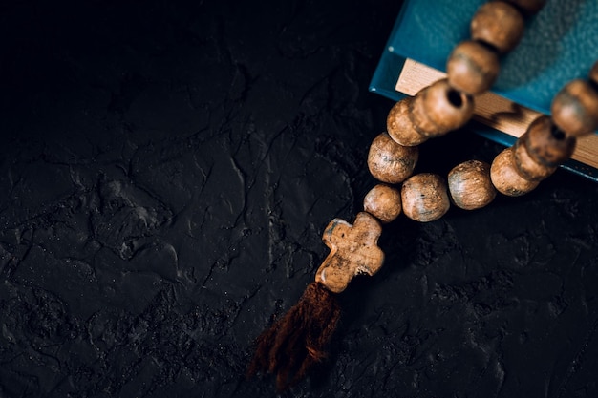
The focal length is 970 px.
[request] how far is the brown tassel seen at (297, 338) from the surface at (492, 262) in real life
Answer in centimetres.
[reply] 7.4 cm
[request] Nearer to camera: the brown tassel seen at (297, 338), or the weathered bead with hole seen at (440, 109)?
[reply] The weathered bead with hole
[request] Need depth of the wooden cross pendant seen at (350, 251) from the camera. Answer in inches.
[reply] 12.6 in
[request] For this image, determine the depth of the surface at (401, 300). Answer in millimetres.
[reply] 337 mm
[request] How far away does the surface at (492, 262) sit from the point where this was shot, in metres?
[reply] 0.339 m
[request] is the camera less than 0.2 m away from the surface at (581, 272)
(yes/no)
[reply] No
